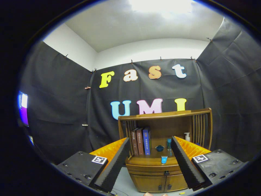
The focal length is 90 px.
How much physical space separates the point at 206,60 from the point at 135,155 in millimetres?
1688

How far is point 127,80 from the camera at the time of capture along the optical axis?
1.434 m

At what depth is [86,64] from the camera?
2242 mm

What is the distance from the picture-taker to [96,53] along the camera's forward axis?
2702mm

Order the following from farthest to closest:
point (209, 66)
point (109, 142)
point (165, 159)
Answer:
point (109, 142) > point (209, 66) > point (165, 159)

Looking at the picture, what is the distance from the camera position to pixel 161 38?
2.073m

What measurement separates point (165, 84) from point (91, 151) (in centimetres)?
172.4

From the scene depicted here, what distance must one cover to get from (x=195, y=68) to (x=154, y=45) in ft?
4.499

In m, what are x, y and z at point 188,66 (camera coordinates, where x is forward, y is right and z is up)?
(1.220, 0.963, 0.648)

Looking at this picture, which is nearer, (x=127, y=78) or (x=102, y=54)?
(x=127, y=78)

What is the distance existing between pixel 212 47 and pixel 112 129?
1.999 m

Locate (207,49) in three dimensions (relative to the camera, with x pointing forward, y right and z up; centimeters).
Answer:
(74.2, 106.3, 88.5)

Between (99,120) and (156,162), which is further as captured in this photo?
(99,120)

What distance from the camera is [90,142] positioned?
1.189 m

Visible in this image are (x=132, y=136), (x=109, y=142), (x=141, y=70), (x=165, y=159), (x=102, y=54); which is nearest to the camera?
(x=165, y=159)

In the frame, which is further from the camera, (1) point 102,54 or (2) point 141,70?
(1) point 102,54

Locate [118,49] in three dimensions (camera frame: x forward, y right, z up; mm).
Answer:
(2356, -473, 1724)

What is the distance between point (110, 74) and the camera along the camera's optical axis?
1.564m

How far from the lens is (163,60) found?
1406 millimetres

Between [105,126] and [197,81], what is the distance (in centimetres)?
164.7

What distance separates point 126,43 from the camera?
7.911ft

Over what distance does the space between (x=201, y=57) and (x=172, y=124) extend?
1364mm

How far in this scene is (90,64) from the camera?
93.51 inches
